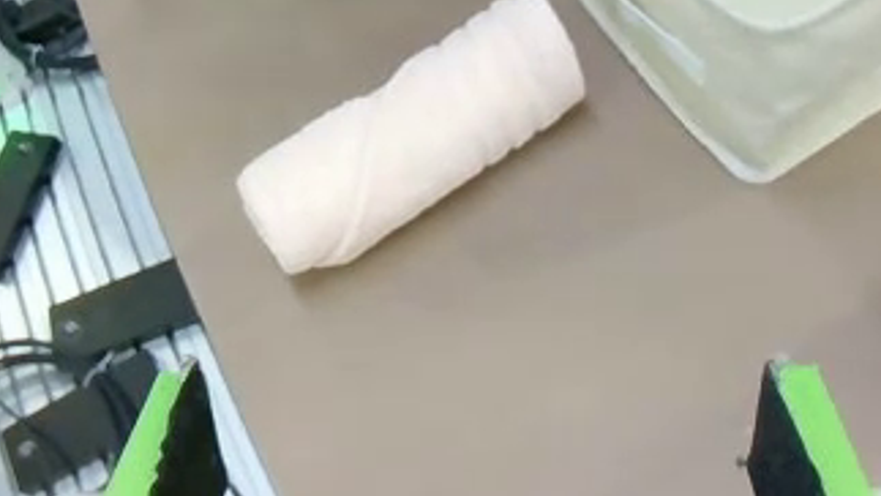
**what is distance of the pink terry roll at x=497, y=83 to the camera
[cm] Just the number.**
58.1

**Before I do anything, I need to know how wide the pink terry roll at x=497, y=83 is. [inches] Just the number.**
2.9

